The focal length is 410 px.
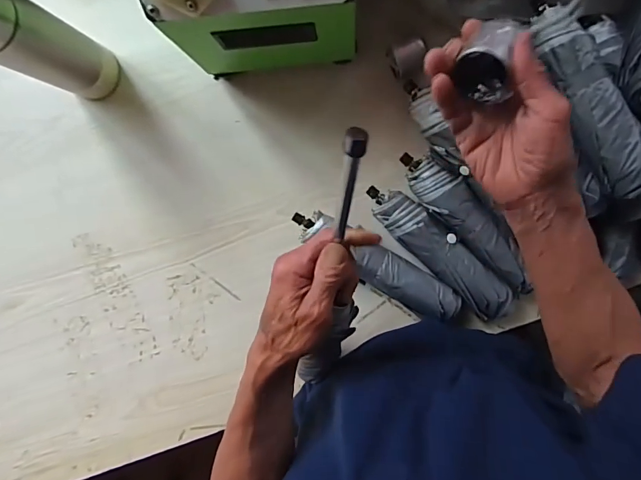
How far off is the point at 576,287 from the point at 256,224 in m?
0.37

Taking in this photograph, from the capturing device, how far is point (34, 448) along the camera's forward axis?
60.0cm

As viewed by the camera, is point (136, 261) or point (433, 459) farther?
point (136, 261)

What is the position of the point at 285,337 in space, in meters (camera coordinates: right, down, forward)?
(-0.026, 0.079, 0.328)

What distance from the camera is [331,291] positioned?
1.035 ft

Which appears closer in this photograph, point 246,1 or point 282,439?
point 246,1

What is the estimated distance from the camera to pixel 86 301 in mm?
576

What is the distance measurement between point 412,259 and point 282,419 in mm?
248

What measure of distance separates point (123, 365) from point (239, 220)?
0.25 metres

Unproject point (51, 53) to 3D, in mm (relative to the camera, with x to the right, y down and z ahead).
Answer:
(-252, -177, 437)

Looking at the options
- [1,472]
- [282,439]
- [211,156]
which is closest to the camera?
[282,439]

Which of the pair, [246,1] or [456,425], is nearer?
[456,425]

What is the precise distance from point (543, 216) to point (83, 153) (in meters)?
0.53

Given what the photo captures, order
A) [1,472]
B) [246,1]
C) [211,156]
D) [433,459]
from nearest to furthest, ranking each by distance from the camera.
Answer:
1. [433,459]
2. [246,1]
3. [211,156]
4. [1,472]

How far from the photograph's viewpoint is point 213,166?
54.3 centimetres

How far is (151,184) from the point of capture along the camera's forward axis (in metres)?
0.55

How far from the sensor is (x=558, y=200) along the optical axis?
11.80 inches

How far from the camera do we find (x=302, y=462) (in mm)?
352

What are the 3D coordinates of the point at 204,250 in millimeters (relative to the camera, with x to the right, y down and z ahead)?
(-145, 16, 552)

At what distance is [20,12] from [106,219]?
24.3 cm

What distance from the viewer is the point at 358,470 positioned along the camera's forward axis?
26.2cm

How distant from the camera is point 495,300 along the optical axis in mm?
469

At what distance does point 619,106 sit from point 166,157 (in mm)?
511
